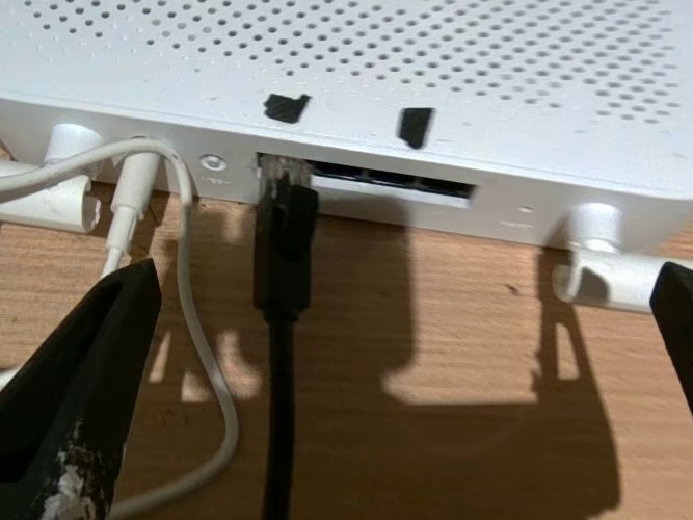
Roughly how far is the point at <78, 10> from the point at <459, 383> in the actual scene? Straight line: 13 cm.
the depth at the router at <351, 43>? I'd say 17 cm.
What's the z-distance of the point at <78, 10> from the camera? The depth is 17 cm.
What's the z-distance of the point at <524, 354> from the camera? 18 cm, roughly.
